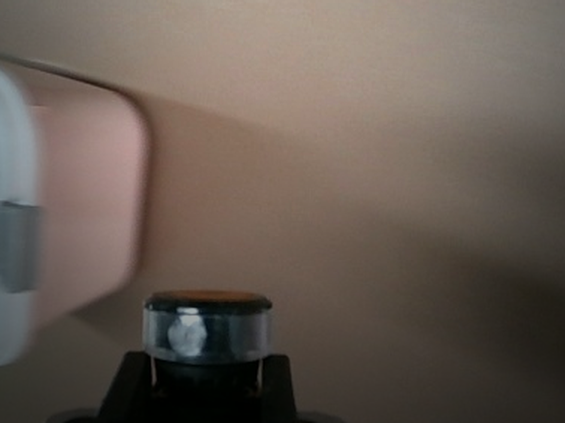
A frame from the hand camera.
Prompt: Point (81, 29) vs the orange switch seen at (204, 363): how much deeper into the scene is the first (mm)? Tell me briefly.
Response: By about 399 millimeters.

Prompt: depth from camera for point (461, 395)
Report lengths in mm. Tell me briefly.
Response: That's 405 millimeters.

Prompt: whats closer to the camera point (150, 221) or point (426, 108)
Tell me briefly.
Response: Point (426, 108) is nearer the lens.

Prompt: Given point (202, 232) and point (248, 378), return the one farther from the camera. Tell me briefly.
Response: Point (202, 232).

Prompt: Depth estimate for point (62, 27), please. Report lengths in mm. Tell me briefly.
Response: Somewhere near 556 millimeters.

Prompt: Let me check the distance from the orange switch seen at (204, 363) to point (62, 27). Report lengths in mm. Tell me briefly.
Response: Close to 511 millimeters.

